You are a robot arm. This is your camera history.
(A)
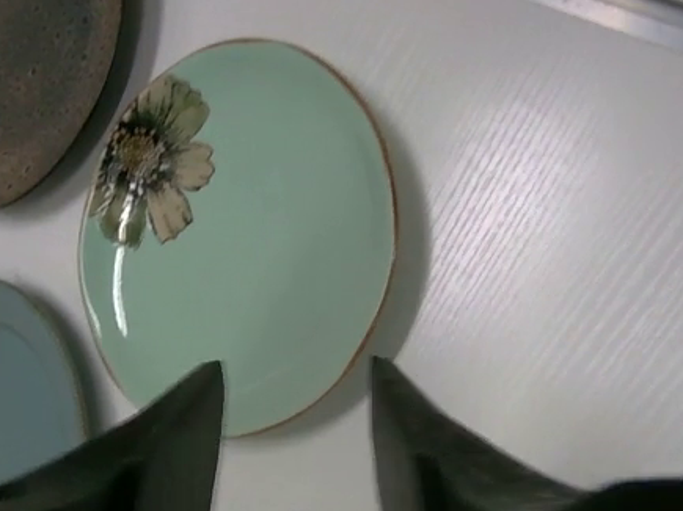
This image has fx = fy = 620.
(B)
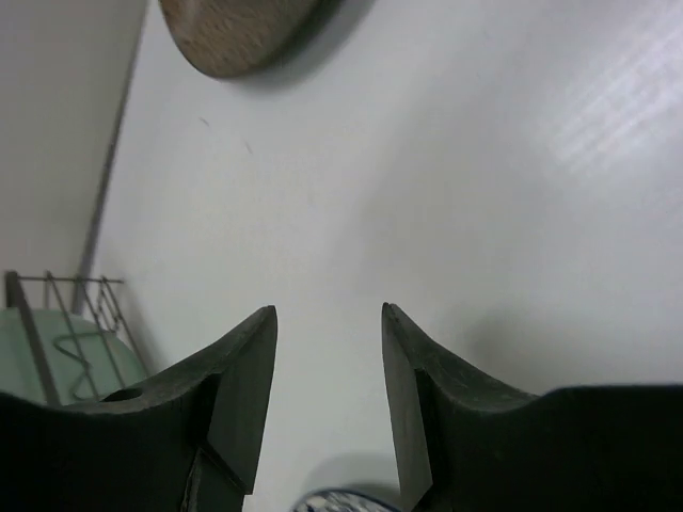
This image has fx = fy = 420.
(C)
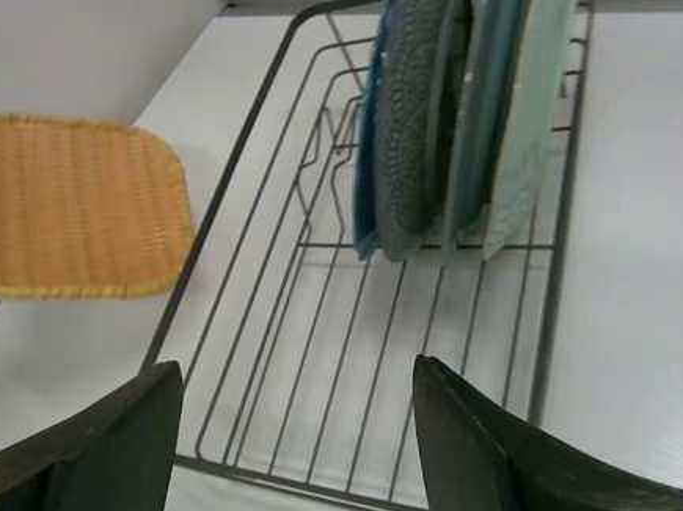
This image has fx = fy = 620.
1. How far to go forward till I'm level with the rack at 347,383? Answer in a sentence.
Along the tool axis, the rack at 347,383 sits beyond the tool tip by 16.2 cm.
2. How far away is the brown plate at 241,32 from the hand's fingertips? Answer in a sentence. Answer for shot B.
The brown plate at 241,32 lies roughly 20.4 cm from the fingertips.
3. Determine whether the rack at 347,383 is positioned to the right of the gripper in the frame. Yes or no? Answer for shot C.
yes
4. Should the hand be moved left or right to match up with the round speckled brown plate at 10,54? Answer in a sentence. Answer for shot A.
The lateral correction needed for the round speckled brown plate at 10,54 is to the left.
